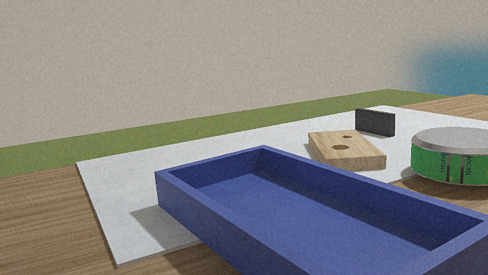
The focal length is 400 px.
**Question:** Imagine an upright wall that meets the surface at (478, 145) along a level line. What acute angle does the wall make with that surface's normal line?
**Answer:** 1°

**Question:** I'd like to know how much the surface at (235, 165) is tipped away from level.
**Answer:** 90°

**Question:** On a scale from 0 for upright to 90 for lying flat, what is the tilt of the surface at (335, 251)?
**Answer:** 90°

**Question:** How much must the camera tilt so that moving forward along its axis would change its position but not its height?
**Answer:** 14°

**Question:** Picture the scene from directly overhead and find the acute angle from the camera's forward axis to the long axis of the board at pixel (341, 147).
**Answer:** 1°

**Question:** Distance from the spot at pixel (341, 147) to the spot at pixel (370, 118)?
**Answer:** 114 millimeters

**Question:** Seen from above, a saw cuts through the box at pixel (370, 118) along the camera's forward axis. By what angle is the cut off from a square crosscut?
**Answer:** 60°

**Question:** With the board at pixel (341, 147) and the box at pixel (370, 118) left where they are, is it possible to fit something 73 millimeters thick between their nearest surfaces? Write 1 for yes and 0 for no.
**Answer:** 0

